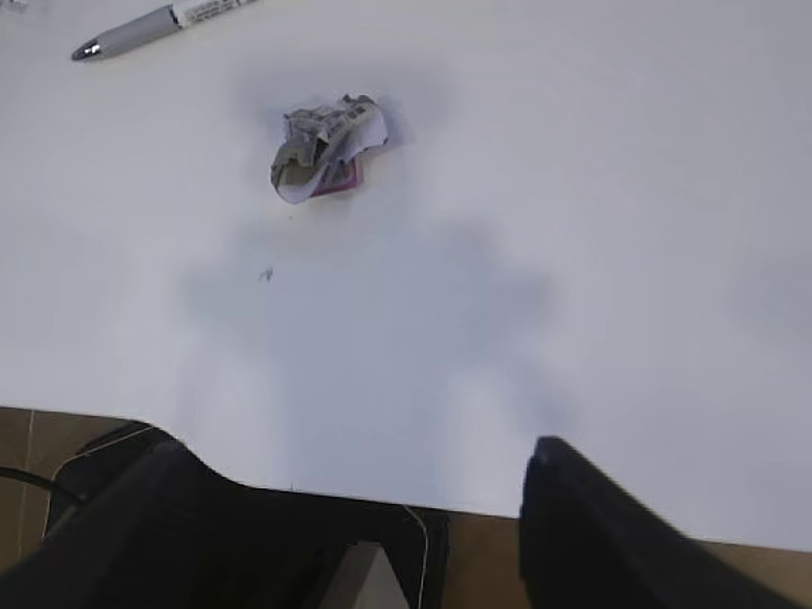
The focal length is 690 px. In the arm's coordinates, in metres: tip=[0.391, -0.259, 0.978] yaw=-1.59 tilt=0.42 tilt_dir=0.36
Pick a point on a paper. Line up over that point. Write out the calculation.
Paper: pixel (318, 162)
Where the gripper would land: (416, 354)
Error right in the picture ≈ -0.041 m
Error up in the picture ≈ 0.084 m
Picture right, in the arm's axes = (cos(yaw), sin(yaw)) = (cos(-1.59), sin(-1.59)) = (-0.019, -1.000)
Picture up, in the arm's axes = (-sin(yaw), cos(yaw)) = (1.000, -0.019)
Move = error right · picture right + error up · picture up = -0.041 · (-0.019, -1.000) + 0.084 · (1.000, -0.019) = (0.085, 0.039) m
Target = tip + move = (0.391, -0.259) + (0.085, 0.039) = (0.476, -0.220) m
Length of the move = √(0.085² + 0.039²) = 0.094 m
Lined up to begin with (within 0.02 m)? 0.094 ≥ 0.02, so no
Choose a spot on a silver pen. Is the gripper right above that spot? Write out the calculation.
Silver pen: pixel (125, 41)
Where the gripper would land: (416, 354)
Error right in the picture ≈ -0.139 m
Error up in the picture ≈ 0.147 m
Picture right, in the arm's axes = (cos(yaw), sin(yaw)) = (cos(-1.59), sin(-1.59)) = (-0.019, -1.000)
Picture up, in the arm's axes = (-sin(yaw), cos(yaw)) = (1.000, -0.019)
Move = error right · picture right + error up · picture up = -0.139 · (-0.019, -1.000) + 0.147 · (1.000, -0.019) = (0.150, 0.136) m
Target = tip + move = (0.391, -0.259) + (0.150, 0.136) = (0.541, -0.123) m
Length of the move = √(0.150² + 0.136²) = 0.202 m
Lined up (within 0.02 m)? 0.202 ≥ 0.02, so no
